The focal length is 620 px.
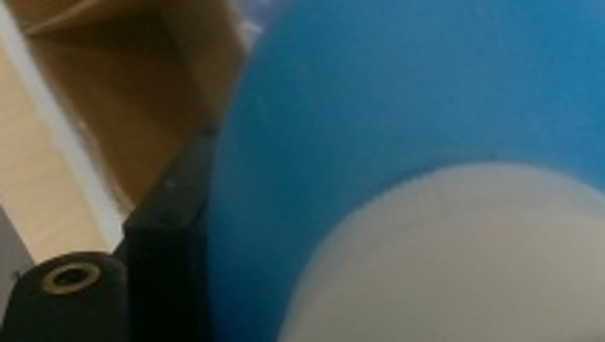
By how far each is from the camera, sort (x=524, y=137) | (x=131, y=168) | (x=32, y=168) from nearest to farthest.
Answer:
1. (x=524, y=137)
2. (x=131, y=168)
3. (x=32, y=168)

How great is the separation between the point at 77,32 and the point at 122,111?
0.048m

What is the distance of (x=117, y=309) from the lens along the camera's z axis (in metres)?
0.079

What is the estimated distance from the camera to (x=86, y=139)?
1.014 feet

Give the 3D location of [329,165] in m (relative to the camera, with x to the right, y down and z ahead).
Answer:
(0.004, -0.001, 0.083)

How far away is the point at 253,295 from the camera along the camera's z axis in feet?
0.293

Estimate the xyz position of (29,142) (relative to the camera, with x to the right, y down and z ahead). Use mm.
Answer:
(-219, -24, 518)

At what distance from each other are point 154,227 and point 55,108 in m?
0.444

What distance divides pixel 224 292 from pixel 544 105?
0.172ft

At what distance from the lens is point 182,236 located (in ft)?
0.300

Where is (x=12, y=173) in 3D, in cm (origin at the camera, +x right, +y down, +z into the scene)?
(-23.6, 0.1, 53.0)

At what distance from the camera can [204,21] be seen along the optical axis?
440 millimetres

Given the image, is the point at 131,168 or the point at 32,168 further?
the point at 32,168

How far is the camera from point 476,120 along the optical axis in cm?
7.8

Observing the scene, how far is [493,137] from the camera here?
0.077m

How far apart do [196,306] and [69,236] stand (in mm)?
478

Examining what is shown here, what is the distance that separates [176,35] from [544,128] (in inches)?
15.68

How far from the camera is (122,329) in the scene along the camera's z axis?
76 millimetres

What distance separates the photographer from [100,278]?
8.5 cm

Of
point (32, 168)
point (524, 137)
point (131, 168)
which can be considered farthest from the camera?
point (32, 168)

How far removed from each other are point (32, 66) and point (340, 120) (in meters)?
0.466

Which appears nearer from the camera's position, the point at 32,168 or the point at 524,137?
the point at 524,137
